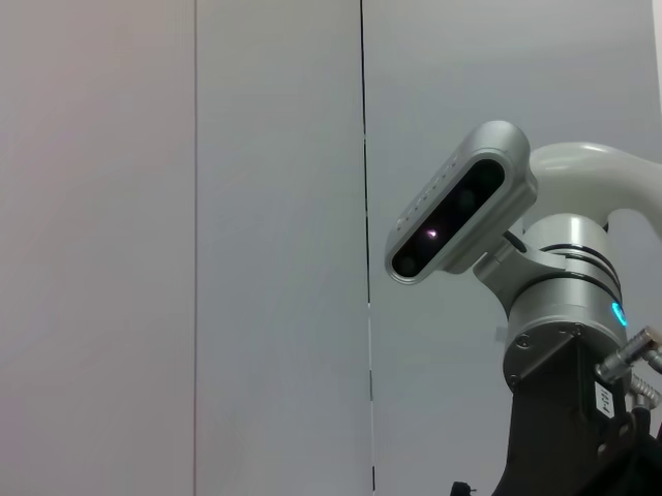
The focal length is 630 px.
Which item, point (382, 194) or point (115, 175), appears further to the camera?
point (382, 194)

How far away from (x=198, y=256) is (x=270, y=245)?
128mm

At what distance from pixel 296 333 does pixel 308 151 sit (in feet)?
0.761

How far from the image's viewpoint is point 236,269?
64.6cm

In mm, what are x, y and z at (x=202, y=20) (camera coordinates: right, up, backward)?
(-119, 226, -621)

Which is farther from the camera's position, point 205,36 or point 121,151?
point 205,36

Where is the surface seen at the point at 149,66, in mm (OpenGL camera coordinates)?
(-151, 160, -550)

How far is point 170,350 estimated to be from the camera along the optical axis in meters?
0.552

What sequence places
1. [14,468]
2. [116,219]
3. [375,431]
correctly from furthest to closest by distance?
[375,431], [116,219], [14,468]

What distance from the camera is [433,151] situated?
0.913 m

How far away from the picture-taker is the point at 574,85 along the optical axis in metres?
0.840

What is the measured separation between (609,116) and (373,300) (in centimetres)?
40.3

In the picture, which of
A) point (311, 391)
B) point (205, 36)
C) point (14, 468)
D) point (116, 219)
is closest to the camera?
point (14, 468)

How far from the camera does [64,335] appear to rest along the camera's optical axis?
45.4 centimetres

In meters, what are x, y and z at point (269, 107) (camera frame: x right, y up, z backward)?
(-0.063, 0.164, -0.722)

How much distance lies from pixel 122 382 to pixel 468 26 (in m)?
0.690

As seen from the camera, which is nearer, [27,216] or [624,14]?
[27,216]

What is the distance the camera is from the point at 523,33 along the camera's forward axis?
34.36 inches

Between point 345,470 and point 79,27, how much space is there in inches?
24.77

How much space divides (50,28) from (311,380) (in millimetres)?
486

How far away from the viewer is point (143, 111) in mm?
539

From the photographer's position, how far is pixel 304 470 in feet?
2.457

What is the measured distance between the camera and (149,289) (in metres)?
0.532
